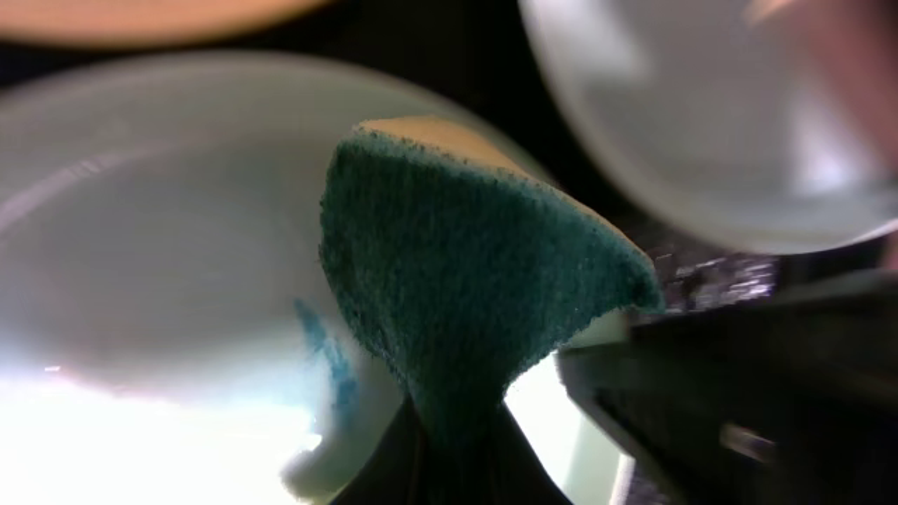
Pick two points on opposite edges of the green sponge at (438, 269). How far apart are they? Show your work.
True size ~ 4.4 cm
Edges: (354, 333), (549, 186)
Size in the image = sqrt((549 - 354)**2 + (333 - 186)**2) = 244 px
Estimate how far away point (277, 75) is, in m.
0.105
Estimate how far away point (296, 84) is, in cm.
10.6
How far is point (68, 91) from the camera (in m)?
0.092
